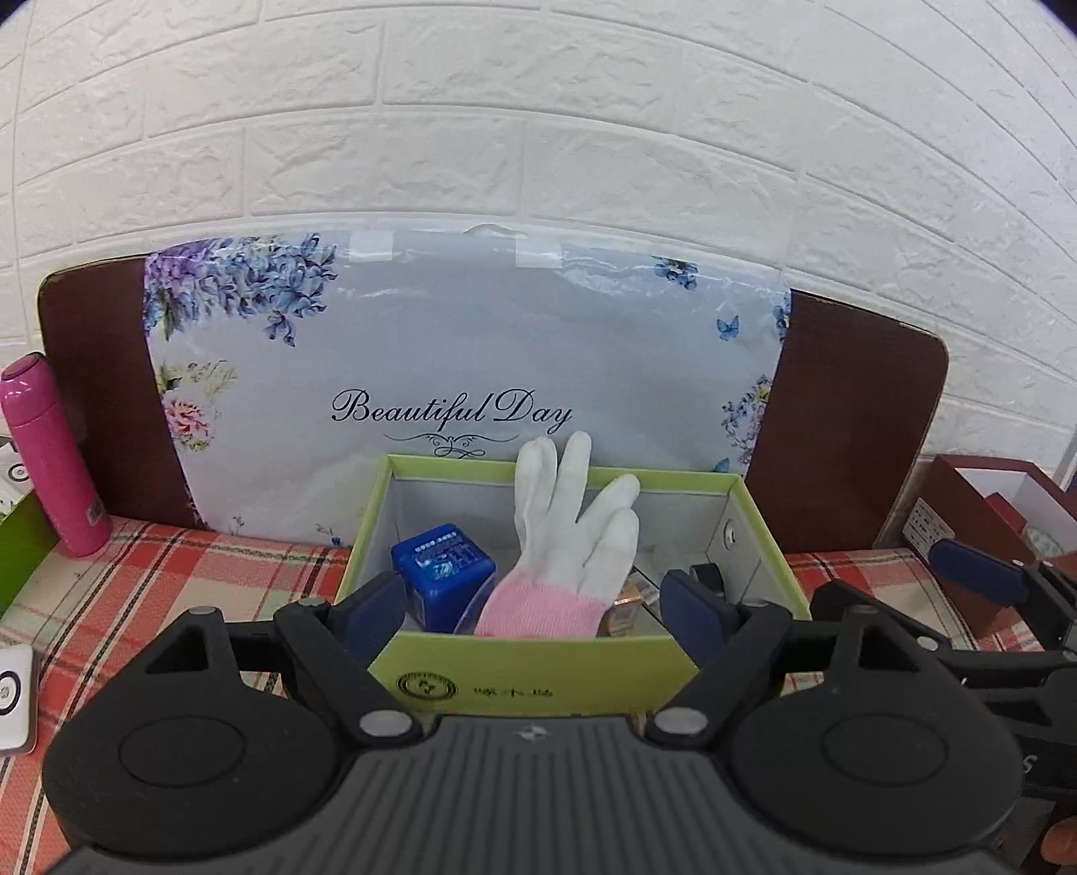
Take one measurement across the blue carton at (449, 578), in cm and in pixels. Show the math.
Actual size ~ 6.2 cm
Endpoints: (429, 530), (463, 612)
Size in pixels = sqrt((463 - 429)**2 + (612 - 530)**2) = 89 px
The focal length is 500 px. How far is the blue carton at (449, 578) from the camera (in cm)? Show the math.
Depth = focal length * actual size / size in pixels = 500 * 6.2 / 89 = 34.8 cm
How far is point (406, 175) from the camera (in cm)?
28.3
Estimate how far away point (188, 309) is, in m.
0.29
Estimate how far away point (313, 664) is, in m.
0.07
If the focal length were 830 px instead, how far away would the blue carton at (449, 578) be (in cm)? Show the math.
Depth = focal length * actual size / size in pixels = 830 * 6.2 / 89 = 57.8 cm
